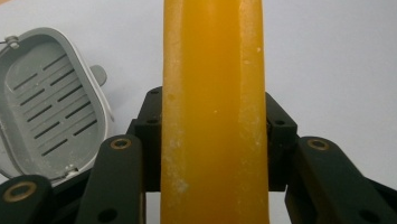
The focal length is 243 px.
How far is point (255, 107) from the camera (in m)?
0.075
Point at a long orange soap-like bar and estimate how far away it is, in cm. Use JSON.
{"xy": [212, 45], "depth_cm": 7.6}
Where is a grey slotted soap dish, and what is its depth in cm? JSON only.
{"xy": [37, 106], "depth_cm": 20.3}
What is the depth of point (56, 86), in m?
0.203
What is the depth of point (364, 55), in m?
0.274
